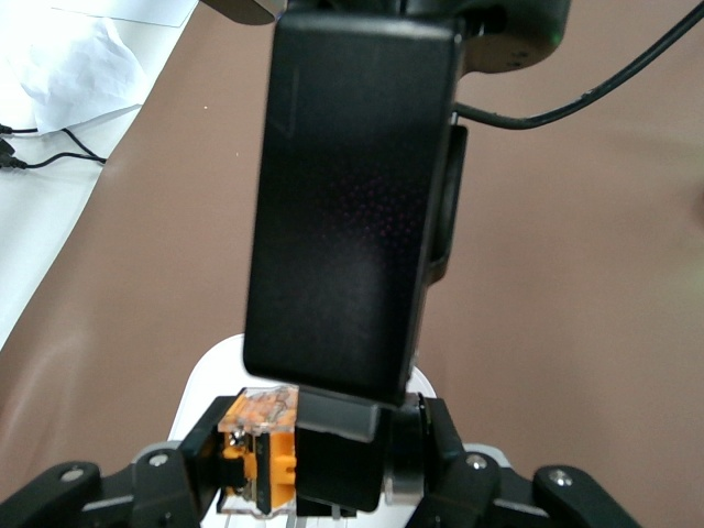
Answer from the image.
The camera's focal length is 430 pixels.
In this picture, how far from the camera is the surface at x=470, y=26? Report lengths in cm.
Maybe 10.7 centimetres.
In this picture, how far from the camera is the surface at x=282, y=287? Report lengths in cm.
Maybe 9.0 centimetres.
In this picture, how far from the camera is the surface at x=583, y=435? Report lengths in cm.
Maybe 51.3 centimetres.
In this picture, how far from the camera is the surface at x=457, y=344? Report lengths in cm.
Maybe 56.3 centimetres.
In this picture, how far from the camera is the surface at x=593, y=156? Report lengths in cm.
Maybe 70.4 centimetres.
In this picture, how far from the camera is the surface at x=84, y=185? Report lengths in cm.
Maybe 68.3 centimetres.
